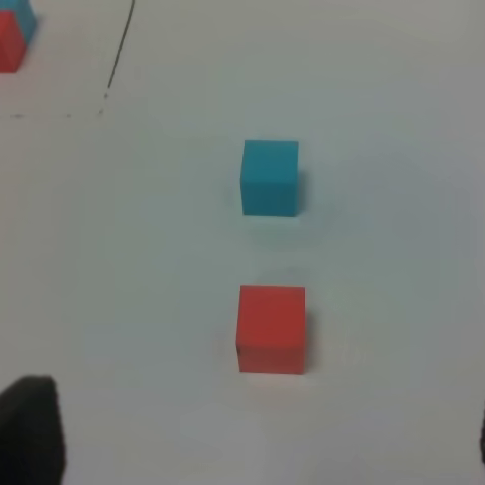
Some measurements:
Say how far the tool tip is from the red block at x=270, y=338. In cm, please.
23.5 cm

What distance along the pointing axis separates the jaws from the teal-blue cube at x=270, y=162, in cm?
32.9 cm

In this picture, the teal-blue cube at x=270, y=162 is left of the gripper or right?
Right

